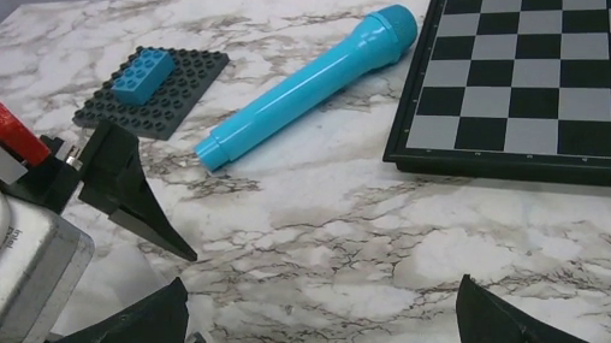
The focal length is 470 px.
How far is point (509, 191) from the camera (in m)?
0.342
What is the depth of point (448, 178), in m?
0.360
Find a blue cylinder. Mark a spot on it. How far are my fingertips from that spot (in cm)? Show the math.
Where the fingertips would meet: at (320, 298), depth ≈ 14.9 cm
Blue cylinder: at (386, 34), depth ≈ 42.0 cm
Forward = object depth − fingertip depth = 42.0 − 14.9 = 27.1 cm
Right of the fingertips ≈ 4.8 cm
Down from the fingertips ≈ -20.0 cm
Total distance = √(forward² + right² + down²) = √(27.1² + 4.8² + (-20.0)²) = 34.0 cm
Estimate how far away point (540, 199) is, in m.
0.333
